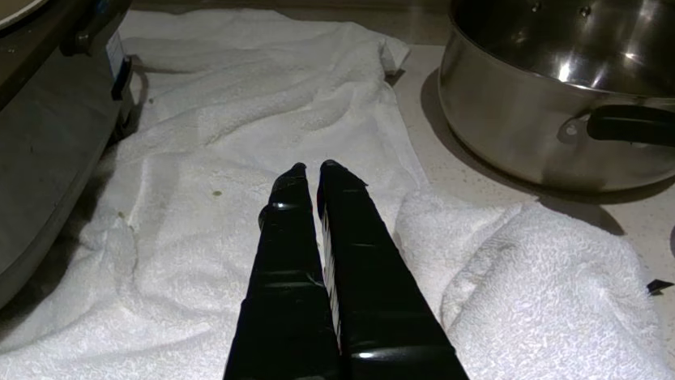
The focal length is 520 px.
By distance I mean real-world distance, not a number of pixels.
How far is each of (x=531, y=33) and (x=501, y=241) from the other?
1.075 feet

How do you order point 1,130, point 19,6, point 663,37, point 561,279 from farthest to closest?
point 663,37 → point 19,6 → point 561,279 → point 1,130

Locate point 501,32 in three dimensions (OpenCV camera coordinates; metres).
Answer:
(0.169, -0.163, 0.567)

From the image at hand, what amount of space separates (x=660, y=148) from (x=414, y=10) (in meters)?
0.353

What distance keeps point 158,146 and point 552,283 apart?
13.16 inches

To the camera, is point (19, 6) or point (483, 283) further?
point (19, 6)

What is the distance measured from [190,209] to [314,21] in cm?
32.4

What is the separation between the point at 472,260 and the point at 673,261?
0.195 metres

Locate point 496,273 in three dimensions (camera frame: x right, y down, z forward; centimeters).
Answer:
(9.3, 4.9, 31.8)

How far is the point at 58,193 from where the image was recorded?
0.330 metres

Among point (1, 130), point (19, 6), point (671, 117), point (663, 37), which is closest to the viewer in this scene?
point (1, 130)

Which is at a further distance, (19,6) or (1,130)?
(19,6)

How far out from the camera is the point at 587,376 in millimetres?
274

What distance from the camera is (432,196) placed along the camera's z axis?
0.402m

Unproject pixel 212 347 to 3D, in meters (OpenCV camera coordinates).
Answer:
(-0.078, 0.099, 0.318)

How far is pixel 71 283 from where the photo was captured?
1.151 feet

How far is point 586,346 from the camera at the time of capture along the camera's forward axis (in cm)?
28.3

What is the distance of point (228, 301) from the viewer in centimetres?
34.9

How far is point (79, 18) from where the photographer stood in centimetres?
34.9

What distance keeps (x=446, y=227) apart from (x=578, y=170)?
149 millimetres

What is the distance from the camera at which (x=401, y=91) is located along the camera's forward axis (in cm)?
57.5

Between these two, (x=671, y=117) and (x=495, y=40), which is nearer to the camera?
(x=671, y=117)

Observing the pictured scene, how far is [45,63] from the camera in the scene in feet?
1.021
